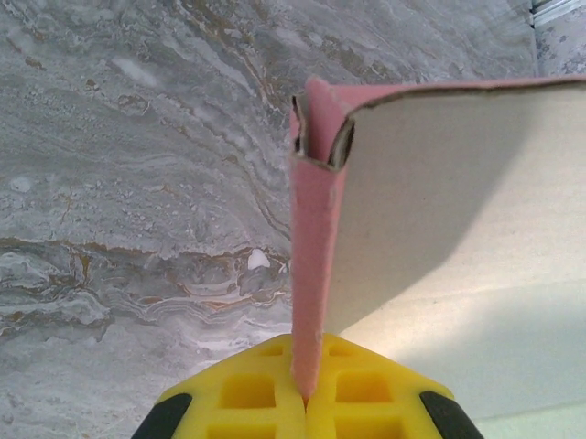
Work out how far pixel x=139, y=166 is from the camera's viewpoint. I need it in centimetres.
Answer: 27.1
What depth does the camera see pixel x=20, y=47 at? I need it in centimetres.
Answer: 23.6
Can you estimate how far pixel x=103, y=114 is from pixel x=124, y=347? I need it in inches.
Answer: 6.7
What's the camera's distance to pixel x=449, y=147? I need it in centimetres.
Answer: 7.7
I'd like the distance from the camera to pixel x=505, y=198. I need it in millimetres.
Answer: 89
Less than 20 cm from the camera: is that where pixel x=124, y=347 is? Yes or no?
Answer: no
